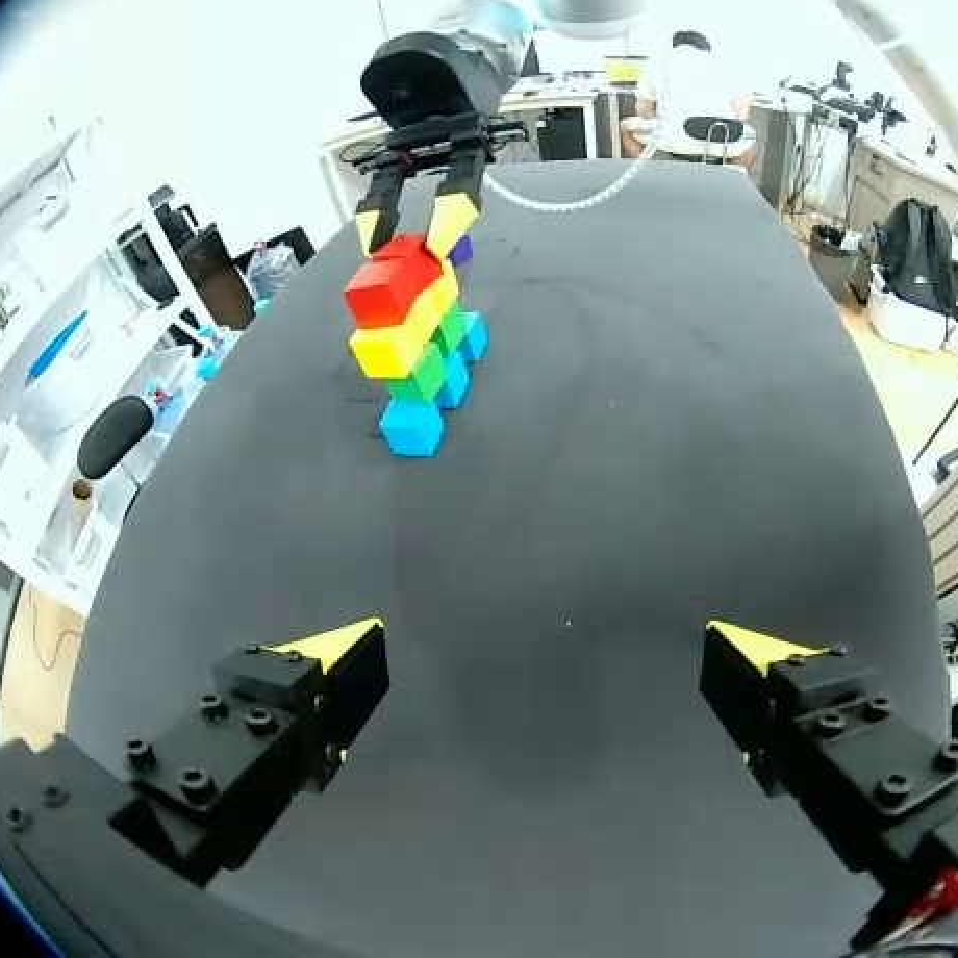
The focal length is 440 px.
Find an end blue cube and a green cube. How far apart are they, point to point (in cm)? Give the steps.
End blue cube: pixel (473, 344), depth ≈ 33.4 cm
Green cube: pixel (423, 384), depth ≈ 26.8 cm
Gap across the image ≈ 4.9 cm
Depth gap = 33.4 - 26.8 = 6.6 cm
Straight-line distance = sqrt(gap across the image^2 + depth gap^2) = sqrt(4.9^2 + 6.6^2) = 8.2 cm
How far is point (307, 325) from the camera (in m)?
0.428
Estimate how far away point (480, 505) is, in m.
0.266
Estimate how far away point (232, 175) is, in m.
1.589
